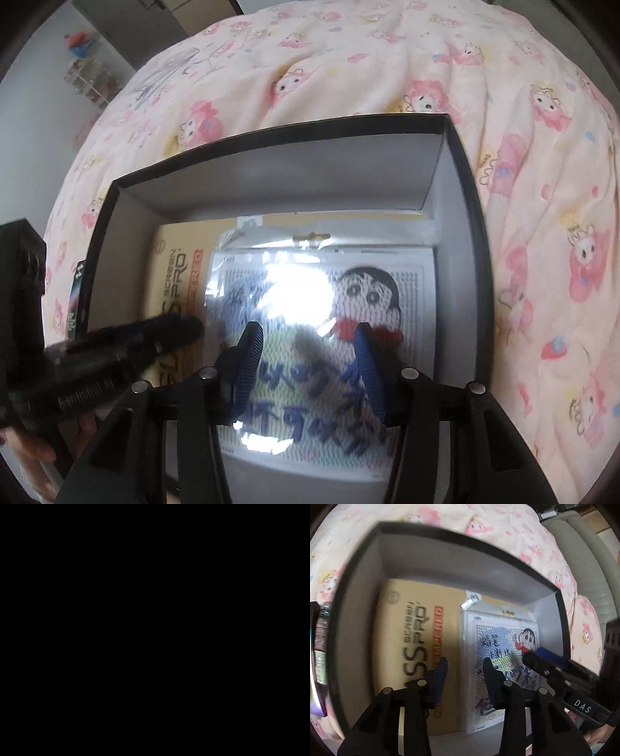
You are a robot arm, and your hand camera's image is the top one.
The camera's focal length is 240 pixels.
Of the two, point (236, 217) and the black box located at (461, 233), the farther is point (236, 217).
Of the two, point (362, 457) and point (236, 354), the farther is point (362, 457).
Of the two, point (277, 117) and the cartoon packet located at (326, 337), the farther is point (277, 117).
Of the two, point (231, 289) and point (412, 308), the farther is point (231, 289).
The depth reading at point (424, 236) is 155 mm.
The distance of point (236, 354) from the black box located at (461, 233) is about 117 mm.
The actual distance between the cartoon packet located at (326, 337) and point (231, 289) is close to 80 mm.
